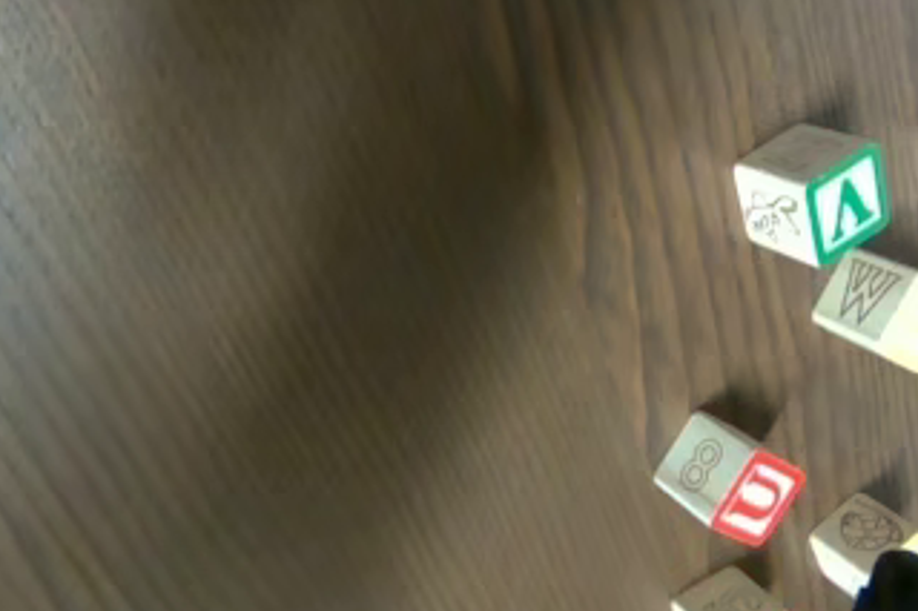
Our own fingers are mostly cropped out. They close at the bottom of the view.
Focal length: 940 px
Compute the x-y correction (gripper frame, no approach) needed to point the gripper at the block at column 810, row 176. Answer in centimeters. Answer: right by 12.2 cm; down by 2.2 cm
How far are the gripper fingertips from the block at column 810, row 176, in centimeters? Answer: 22.7 cm
